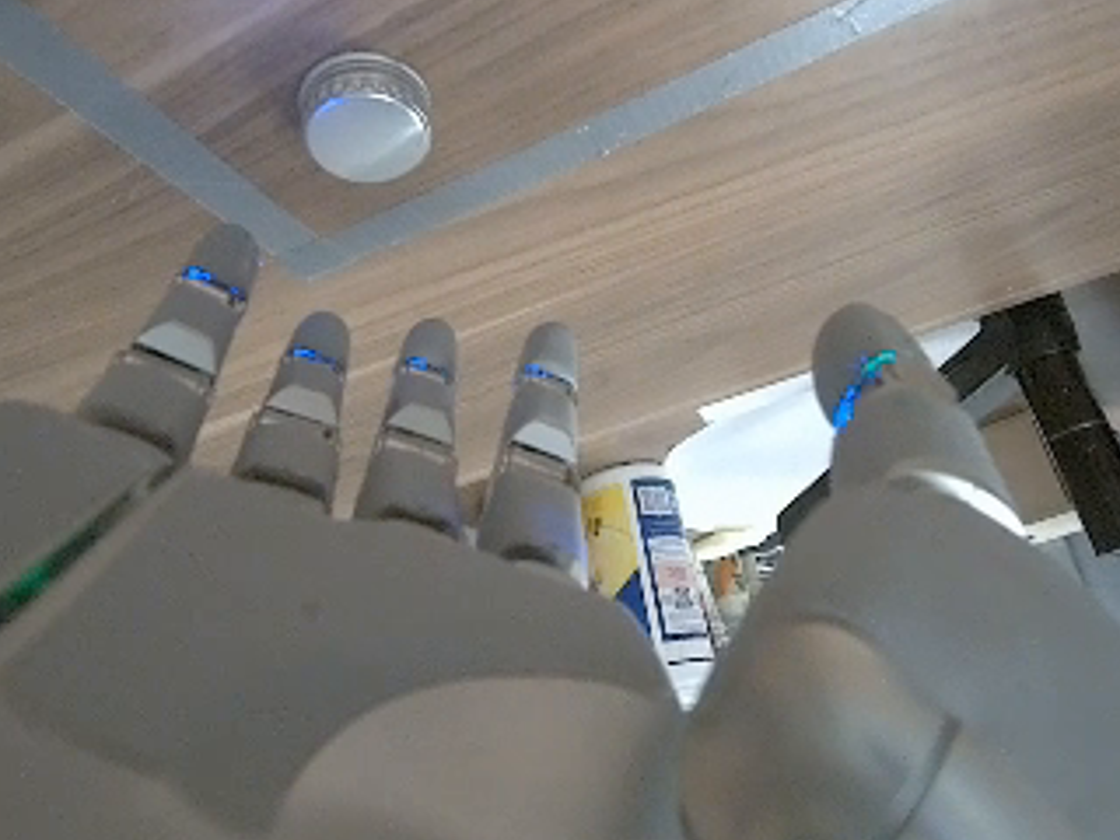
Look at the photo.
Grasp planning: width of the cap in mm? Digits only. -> 37
